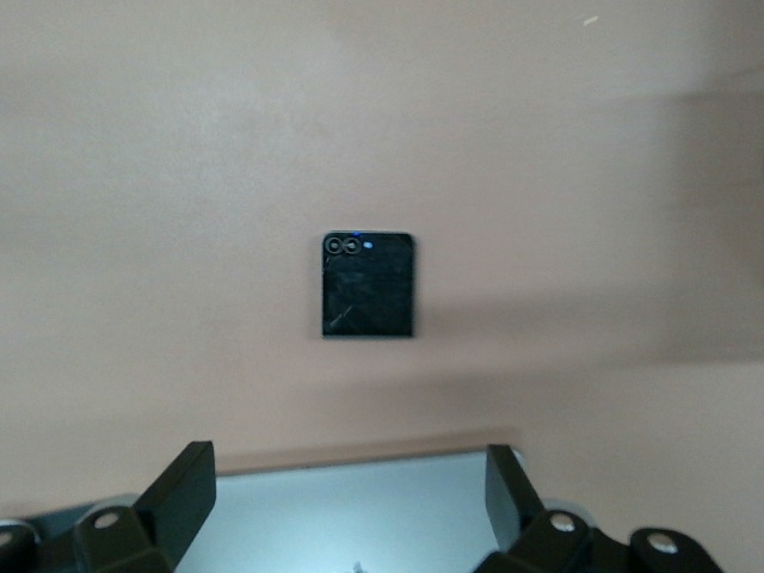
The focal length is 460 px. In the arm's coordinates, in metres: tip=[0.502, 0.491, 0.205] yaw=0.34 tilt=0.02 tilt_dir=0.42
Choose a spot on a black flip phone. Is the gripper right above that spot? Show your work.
Black flip phone: at (367, 267)
Spot straight below the gripper: (364, 332)
Gap right in the image: about 0.003 m
Gap up in the image: about 0.052 m
Image right, in the arm's axes = (cos(yaw), sin(yaw)) = (cos(0.34), sin(0.34)) = (0.943, 0.333)
Image up, in the arm's axes = (-sin(yaw), cos(yaw)) = (-0.333, 0.943)
Move = gap right * image right + gap up * image up = 0.003 * (0.943, 0.333) + 0.052 * (-0.333, 0.943) = (-0.014, 0.050) m
New position = tip + move = (0.502, 0.491) + (-0.014, 0.050) = (0.488, 0.541) m
Length of the move = sqrt((-0.014)^2 + 0.050^2) = 0.052 m
Lined up (within 0.02 m)? 0.052 >= 0.02, so no
